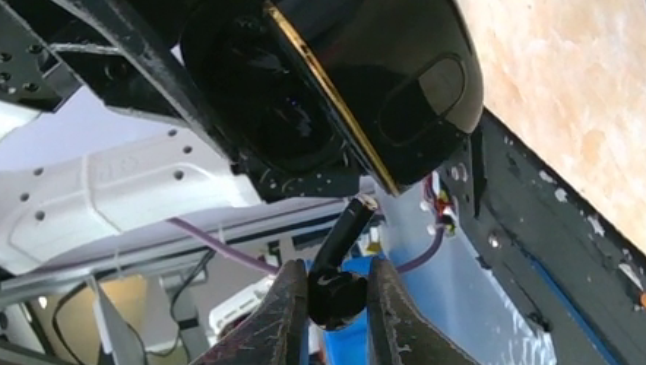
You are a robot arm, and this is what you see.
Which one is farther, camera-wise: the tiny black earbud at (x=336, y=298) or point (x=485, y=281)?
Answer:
Point (x=485, y=281)
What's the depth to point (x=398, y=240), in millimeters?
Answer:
Roughly 792 mm
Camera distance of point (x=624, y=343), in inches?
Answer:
Roughly 10.9 in
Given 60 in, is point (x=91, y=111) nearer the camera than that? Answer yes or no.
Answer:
Yes
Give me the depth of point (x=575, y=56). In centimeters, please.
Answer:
Roughly 26.5 cm
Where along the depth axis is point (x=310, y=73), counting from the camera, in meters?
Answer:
Roughly 0.107 m
